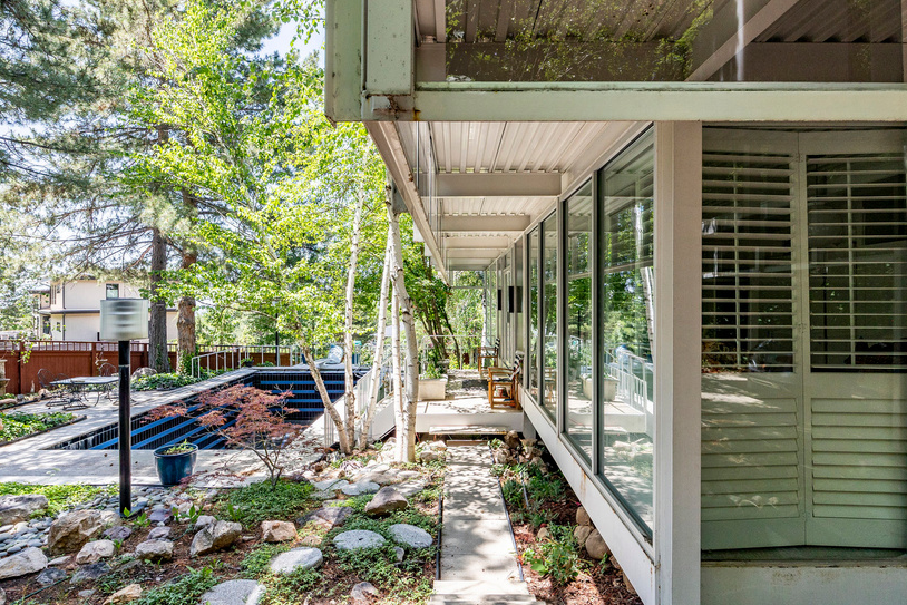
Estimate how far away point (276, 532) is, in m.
4.500
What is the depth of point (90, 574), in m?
3.930
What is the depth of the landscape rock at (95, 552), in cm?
418.8
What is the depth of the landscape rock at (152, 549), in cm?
416.4
